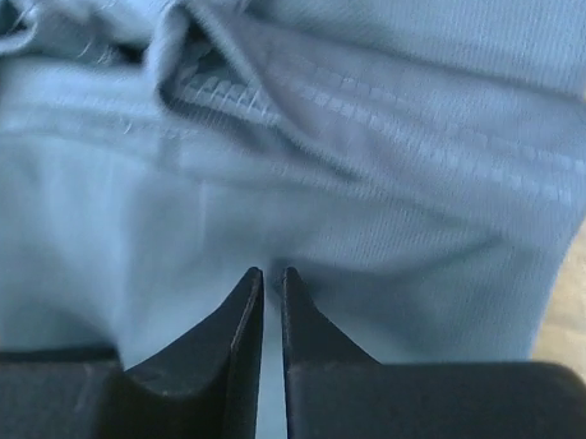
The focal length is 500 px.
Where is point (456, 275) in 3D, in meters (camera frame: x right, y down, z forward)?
(0.045, 0.015, 0.138)

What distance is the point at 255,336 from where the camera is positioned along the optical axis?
5.05 inches

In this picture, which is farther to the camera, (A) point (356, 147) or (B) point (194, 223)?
(B) point (194, 223)

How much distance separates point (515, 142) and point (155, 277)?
0.136 m

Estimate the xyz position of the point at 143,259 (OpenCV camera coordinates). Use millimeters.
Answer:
(-57, 15, 191)

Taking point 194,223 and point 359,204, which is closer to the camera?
point 359,204

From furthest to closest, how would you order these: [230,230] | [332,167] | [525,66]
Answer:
[230,230], [332,167], [525,66]

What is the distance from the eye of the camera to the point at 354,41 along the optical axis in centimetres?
13.7

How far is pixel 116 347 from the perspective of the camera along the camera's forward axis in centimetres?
22.0

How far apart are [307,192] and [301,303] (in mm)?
46

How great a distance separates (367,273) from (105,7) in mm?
118

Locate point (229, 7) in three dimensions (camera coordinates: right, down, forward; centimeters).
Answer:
(-1.8, -5.9, 13.9)

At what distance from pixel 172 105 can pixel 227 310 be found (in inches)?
2.59

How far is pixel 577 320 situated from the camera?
0.444 feet

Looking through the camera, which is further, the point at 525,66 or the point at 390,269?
the point at 390,269

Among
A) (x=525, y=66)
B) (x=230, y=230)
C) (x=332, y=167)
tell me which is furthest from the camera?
(x=230, y=230)

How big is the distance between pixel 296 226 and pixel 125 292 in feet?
0.293

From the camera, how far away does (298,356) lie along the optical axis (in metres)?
0.083

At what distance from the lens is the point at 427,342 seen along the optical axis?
149mm

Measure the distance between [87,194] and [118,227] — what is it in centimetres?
1.9

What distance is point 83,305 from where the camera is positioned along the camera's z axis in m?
0.223

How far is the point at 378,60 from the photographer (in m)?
0.133

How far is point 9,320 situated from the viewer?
238 mm
